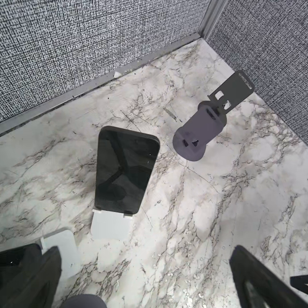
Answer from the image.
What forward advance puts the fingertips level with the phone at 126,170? Roughly 13.2 cm.
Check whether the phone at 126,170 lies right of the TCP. no
